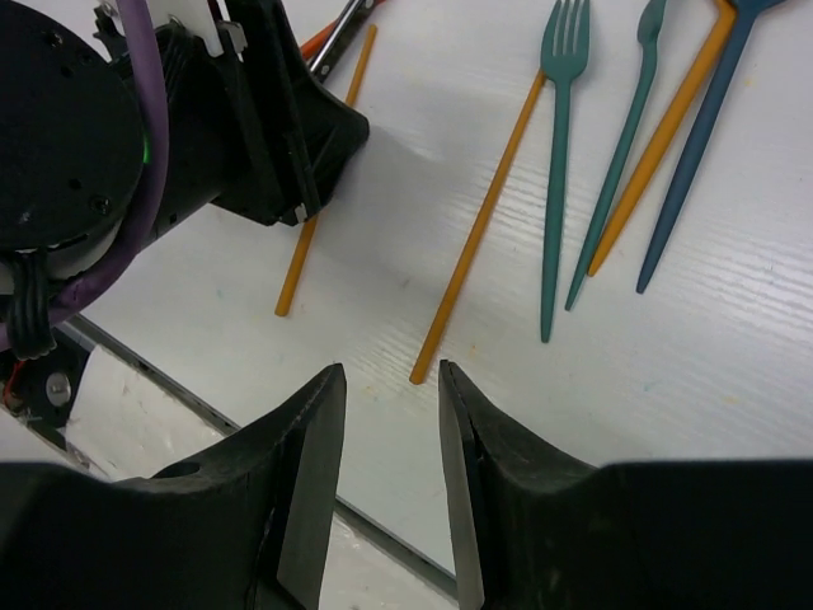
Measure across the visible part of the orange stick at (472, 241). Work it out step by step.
Physical span ≈ 17.9 cm
Edge pixels: (415, 382), (542, 72)
Span in the image = sqrt((542 - 415)^2 + (382 - 72)^2) = 335 px
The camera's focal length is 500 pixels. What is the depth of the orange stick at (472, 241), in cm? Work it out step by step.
Distance = focal length * physical span / span in the image = 500 * 17.9 / 335 = 26.7 cm
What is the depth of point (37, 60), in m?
0.11
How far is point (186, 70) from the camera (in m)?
0.18
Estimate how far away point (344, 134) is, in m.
0.28
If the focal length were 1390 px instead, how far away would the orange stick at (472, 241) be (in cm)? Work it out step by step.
Distance = focal length * physical span / span in the image = 1390 * 17.9 / 335 = 74.3 cm
